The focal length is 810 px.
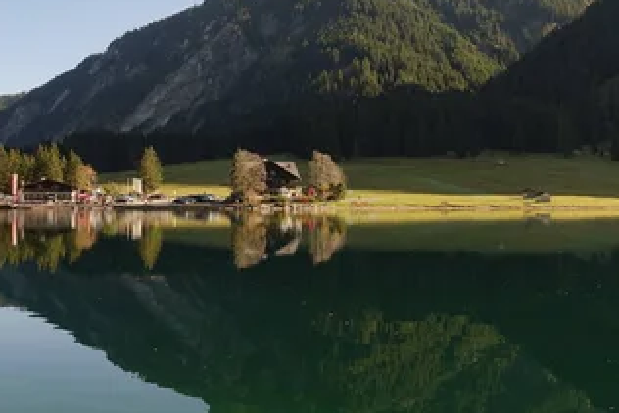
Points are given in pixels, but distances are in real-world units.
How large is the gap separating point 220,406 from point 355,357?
6.51 meters

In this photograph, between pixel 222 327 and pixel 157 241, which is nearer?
pixel 222 327

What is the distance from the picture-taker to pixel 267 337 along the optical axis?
30659mm

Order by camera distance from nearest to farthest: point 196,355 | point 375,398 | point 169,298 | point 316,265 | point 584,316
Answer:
point 375,398 → point 196,355 → point 584,316 → point 169,298 → point 316,265

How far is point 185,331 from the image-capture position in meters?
32.8

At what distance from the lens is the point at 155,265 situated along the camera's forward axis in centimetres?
5525

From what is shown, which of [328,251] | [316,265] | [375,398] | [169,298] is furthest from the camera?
[328,251]

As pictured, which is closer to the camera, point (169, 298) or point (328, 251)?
point (169, 298)

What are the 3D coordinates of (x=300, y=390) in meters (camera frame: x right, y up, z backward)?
(-0.21, -5.25, -23.36)

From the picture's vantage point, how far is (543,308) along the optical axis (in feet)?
119

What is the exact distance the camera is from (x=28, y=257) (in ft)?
196

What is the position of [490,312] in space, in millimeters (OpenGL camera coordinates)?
(7977, -4680, -35118)

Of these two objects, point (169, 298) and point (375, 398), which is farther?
point (169, 298)

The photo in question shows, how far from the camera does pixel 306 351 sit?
92.6 feet

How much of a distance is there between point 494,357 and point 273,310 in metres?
12.5

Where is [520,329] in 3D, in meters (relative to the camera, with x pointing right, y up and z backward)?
(8.26, -4.87, -31.18)

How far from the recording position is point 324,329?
3200 centimetres

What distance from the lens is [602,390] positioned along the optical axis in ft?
73.2

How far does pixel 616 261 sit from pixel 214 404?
4089 cm

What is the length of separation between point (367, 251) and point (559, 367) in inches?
1542

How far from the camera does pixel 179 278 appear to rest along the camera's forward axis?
47651 mm

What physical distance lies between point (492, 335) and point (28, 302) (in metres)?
22.5

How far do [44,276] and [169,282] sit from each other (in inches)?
321
